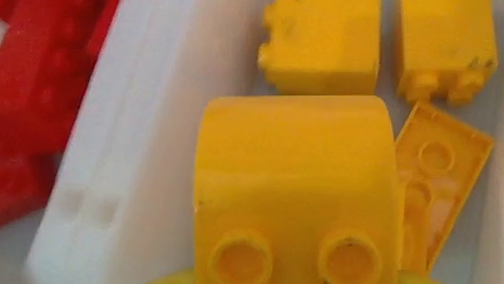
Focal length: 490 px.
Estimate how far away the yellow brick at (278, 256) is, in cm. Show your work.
Actual size ≈ 3.2 cm
Opposite edges: (194, 256), (399, 256)
Size in the image = 399 − 194 = 205 px
Distance = focal length × actual size ÷ size in the image = 490 × 3.2 ÷ 205 = 7.6 cm
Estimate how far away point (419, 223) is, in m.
0.167
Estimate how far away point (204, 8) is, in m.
0.140
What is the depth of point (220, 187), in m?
0.075
